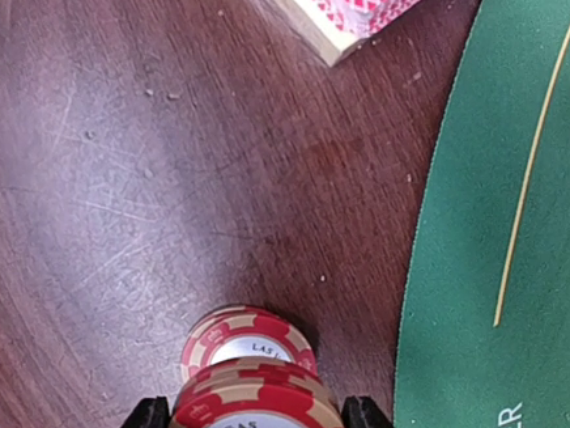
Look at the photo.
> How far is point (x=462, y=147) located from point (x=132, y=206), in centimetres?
10.6 centimetres
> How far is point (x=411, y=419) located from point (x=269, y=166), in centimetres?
10.2 centimetres
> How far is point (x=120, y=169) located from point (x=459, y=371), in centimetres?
13.4 centimetres
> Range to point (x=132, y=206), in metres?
0.134 metres
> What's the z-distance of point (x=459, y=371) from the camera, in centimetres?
14.3 centimetres
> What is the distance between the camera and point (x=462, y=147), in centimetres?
13.4 centimetres
